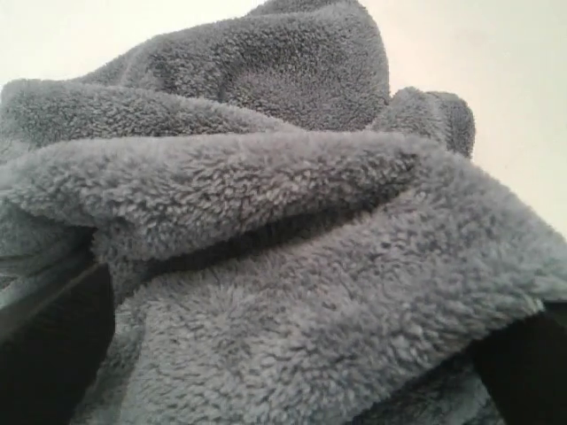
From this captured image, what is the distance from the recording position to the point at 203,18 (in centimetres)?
27.5

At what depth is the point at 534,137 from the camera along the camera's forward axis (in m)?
0.235

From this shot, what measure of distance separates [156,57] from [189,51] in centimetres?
1.5

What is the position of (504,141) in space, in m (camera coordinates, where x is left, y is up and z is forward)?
(-0.119, 0.028, 0.236)

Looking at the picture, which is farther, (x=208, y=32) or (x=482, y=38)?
(x=482, y=38)

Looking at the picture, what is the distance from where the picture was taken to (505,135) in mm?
237

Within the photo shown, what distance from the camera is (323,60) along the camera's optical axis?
0.720 ft

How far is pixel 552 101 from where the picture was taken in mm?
241

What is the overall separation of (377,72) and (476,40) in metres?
0.081

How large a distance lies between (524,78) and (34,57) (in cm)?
29.2

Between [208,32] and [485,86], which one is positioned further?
[485,86]

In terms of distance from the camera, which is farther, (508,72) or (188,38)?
(508,72)

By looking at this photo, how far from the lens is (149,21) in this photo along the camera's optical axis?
0.277m

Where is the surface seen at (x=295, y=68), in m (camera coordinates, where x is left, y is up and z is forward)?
(-0.007, 0.062, 0.219)

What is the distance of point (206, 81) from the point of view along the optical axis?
0.677 feet

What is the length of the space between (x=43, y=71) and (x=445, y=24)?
0.245 m

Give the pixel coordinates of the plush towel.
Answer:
(283,221)

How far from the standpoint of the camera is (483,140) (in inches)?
9.33
